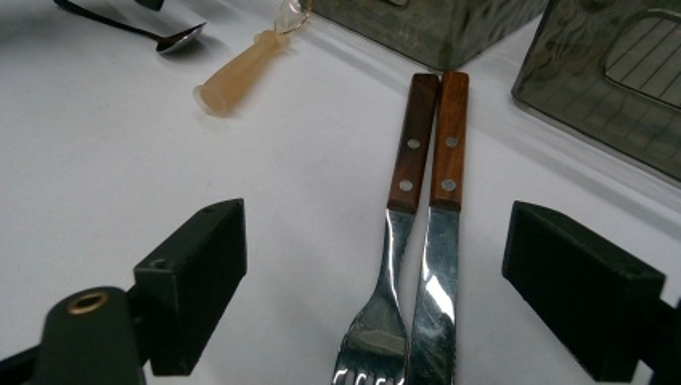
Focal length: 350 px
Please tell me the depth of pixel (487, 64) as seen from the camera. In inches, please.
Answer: 8.8 inches
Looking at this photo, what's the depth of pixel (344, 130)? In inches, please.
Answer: 7.5 inches
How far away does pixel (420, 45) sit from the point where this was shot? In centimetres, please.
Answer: 21.6 centimetres
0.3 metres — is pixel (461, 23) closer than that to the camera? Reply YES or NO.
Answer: YES
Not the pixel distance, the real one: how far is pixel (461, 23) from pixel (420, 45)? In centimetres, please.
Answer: 2.9 centimetres
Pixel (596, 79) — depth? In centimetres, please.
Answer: 15.9 centimetres
